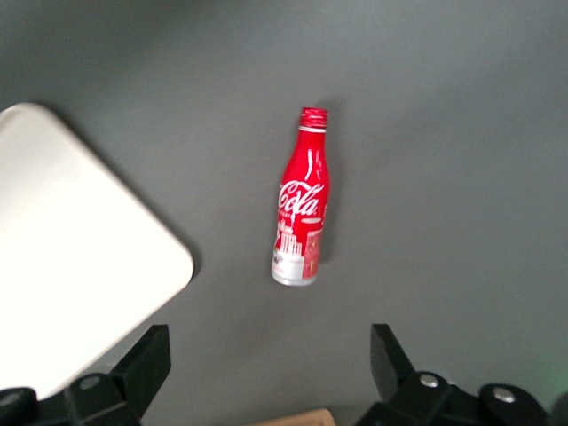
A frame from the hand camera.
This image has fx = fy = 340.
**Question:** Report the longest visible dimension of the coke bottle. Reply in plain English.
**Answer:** around 192 millimeters

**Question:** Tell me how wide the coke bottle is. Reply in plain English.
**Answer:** Around 53 millimeters, I'd say.

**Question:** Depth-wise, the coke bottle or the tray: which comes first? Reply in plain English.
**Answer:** Closer: the coke bottle

